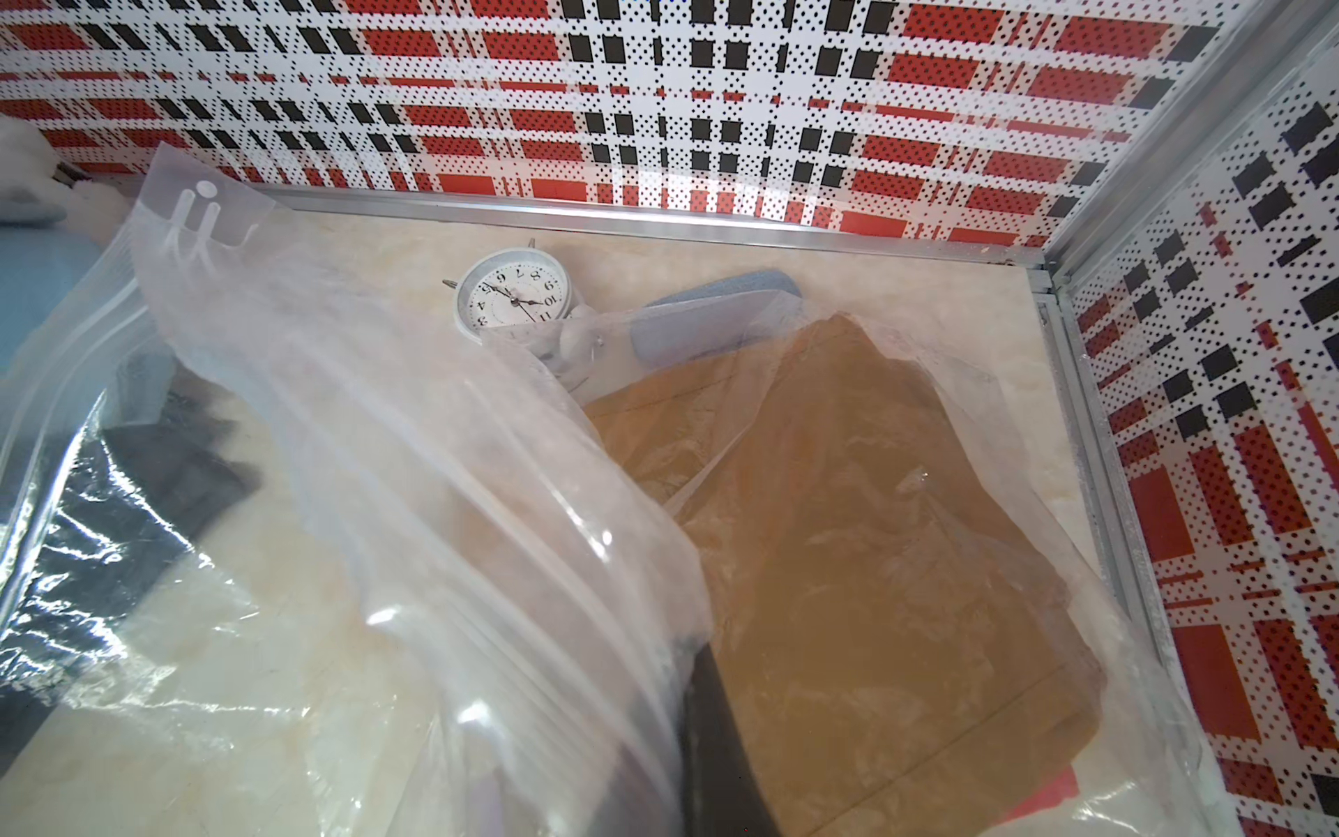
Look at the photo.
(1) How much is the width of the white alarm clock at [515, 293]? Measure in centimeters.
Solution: 10.2 centimeters.
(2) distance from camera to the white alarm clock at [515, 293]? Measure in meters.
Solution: 0.428 meters.
